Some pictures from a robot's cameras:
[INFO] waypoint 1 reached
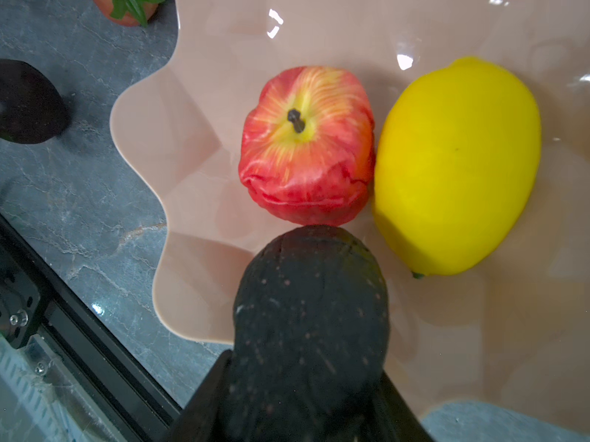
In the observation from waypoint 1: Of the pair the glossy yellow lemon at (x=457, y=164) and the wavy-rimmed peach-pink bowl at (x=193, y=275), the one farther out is the wavy-rimmed peach-pink bowl.
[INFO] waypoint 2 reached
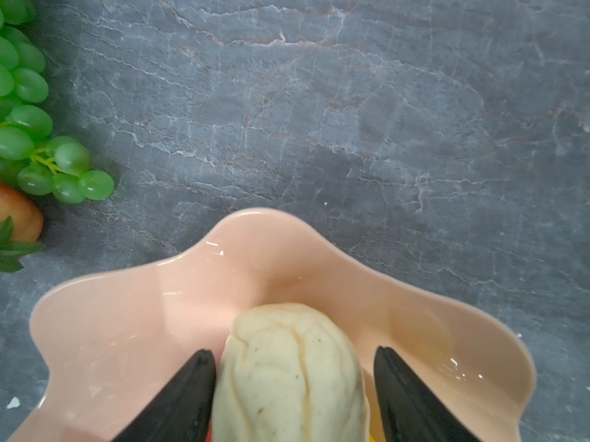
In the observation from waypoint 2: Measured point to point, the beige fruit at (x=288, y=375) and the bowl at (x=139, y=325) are 9.5 centimeters apart.
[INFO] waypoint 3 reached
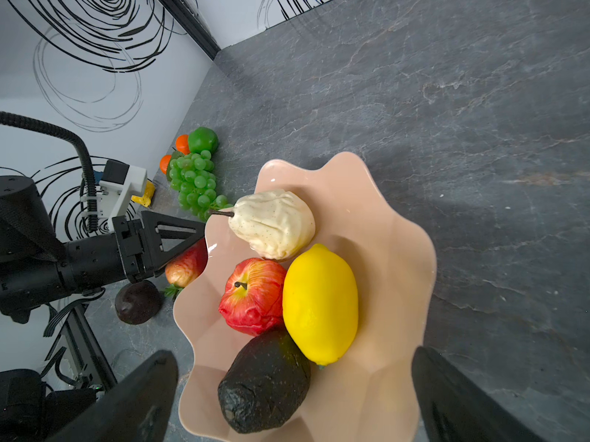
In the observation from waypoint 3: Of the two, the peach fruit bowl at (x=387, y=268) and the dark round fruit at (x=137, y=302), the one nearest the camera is the peach fruit bowl.
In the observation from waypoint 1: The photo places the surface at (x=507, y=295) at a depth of 11.4 centimeters.
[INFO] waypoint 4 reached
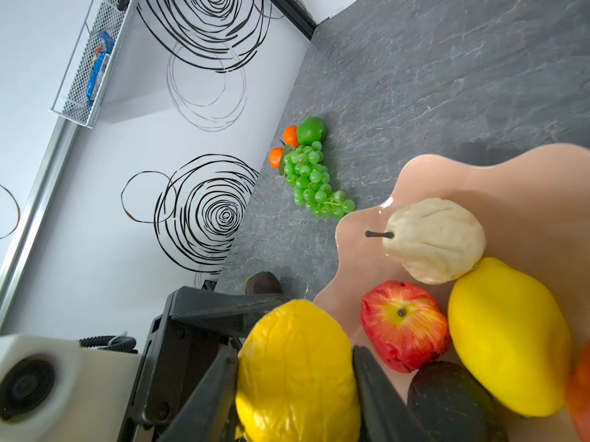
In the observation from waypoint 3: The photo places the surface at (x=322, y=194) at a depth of 25.0 centimeters.
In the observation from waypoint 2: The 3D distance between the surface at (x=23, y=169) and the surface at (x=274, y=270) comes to 17.1 centimeters.
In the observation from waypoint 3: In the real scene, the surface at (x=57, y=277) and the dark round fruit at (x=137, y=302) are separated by 13.0 centimeters, point to point.
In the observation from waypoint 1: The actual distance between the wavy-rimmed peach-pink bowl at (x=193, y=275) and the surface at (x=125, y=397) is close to 17.0 centimeters.
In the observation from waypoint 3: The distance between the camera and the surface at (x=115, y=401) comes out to 6.7 centimeters.
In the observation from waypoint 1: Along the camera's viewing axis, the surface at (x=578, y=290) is 9.9 centimeters out.
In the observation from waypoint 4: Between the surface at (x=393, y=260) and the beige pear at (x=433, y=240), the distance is 9.3 centimeters.
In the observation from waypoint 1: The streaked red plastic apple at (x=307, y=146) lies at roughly 9.8 centimeters from the camera.
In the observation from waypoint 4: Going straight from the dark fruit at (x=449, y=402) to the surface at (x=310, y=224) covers 29.6 centimeters.
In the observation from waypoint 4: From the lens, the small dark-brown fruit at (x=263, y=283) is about 40.4 centimeters away.
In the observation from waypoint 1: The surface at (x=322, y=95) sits 9.7 centimeters from the camera.
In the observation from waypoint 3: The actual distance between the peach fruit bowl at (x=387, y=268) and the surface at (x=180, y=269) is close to 25.2 centimeters.
